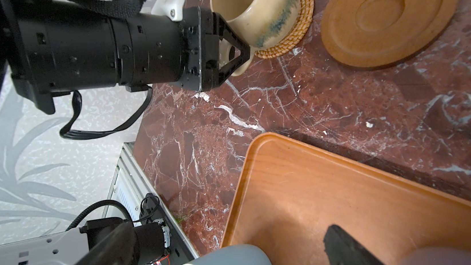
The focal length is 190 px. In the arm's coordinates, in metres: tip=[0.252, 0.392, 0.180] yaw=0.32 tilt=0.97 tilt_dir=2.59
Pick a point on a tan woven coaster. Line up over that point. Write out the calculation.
Tan woven coaster: pixel (289, 42)
Going straight down, the gripper lands at: (326, 195)
Gap right in the picture ≈ -0.024 m
Gap up in the picture ≈ 0.185 m
Picture right, in the arm's axes = (cos(yaw), sin(yaw)) = (cos(0.32), sin(0.32)) = (0.949, 0.315)
Picture up, in the arm's axes = (-sin(yaw), cos(yaw)) = (-0.315, 0.949)
Move = gap right * picture right + gap up * picture up = -0.024 * (0.949, 0.315) + 0.185 * (-0.315, 0.949) = (-0.081, 0.168) m
Goal = tip + move = (0.252, 0.392) + (-0.081, 0.168) = (0.171, 0.560) m
Distance to move = sqrt((-0.081)^2 + 0.168^2) = 0.187 m
Lined up before moving (within 0.02 m)? 0.187 >= 0.02, so no
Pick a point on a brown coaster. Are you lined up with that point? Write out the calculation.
Brown coaster: pixel (390, 8)
Going straight down, the gripper lands at: (326, 195)
Gap right in the picture ≈ 0.080 m
Gap up in the picture ≈ 0.174 m
Picture right, in the arm's axes = (cos(yaw), sin(yaw)) = (cos(0.32), sin(0.32)) = (0.949, 0.315)
Picture up, in the arm's axes = (-sin(yaw), cos(yaw)) = (-0.315, 0.949)
Move = gap right * picture right + gap up * picture up = 0.080 * (0.949, 0.315) + 0.174 * (-0.315, 0.949) = (0.021, 0.190) m
Goal = tip + move = (0.252, 0.392) + (0.021, 0.190) = (0.273, 0.582) m
Distance to move = sqrt(0.021^2 + 0.190^2) = 0.191 m
Lined up (within 0.02 m)? 0.191 >= 0.02, so no
